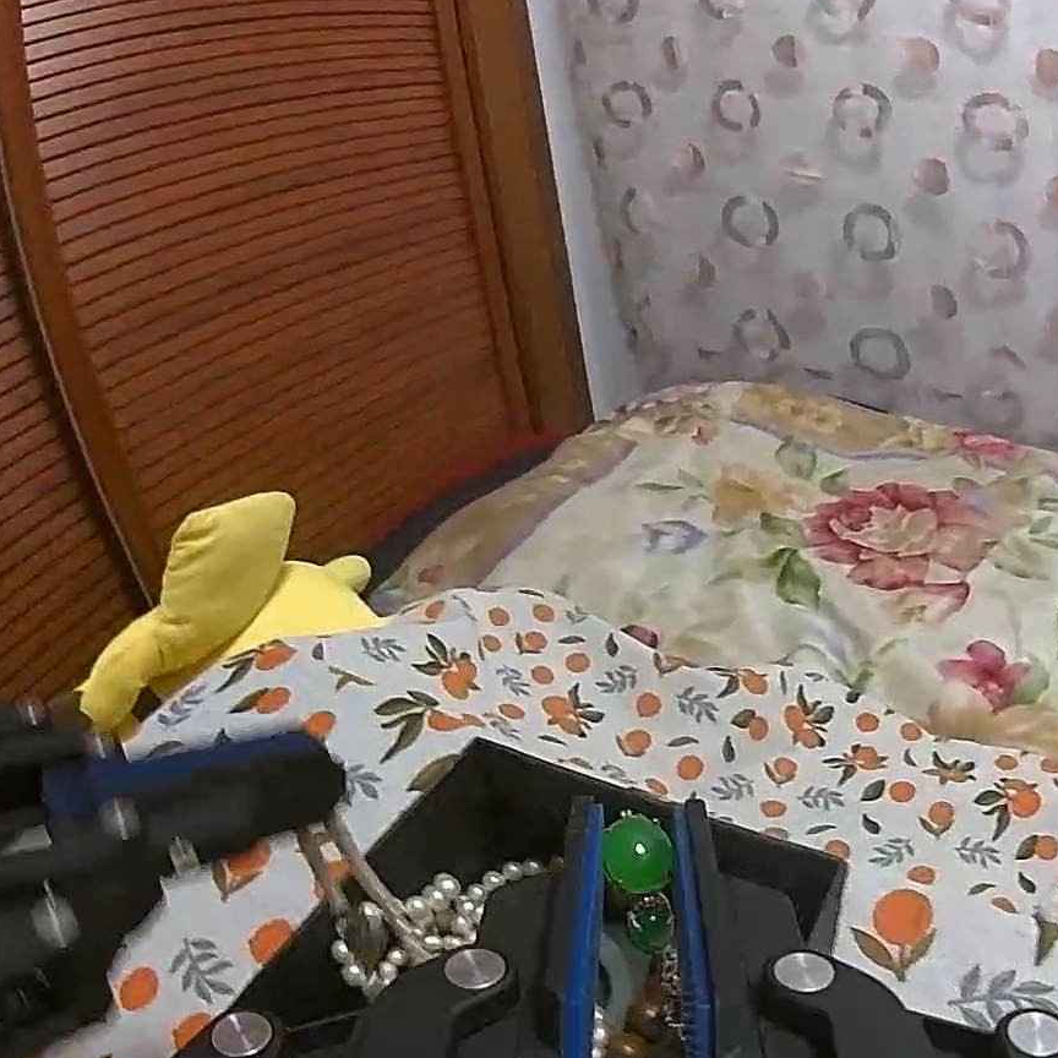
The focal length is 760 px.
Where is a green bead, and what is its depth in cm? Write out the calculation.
Pixel: (638, 854)
Edges: (637, 814), (637, 894)
Span in pixels = 894 - 814 = 80 px
Physical span ~ 1.3 cm
Distance from the camera = focal length * physical span / span in pixels = 760 * 1.3 / 80 = 12.3 cm
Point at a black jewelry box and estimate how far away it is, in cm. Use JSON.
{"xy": [502, 805], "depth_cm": 25.1}
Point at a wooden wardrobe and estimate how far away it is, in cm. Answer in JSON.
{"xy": [93, 136], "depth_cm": 51.0}
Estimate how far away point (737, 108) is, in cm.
157.8
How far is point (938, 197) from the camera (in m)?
1.490
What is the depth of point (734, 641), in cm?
81.3
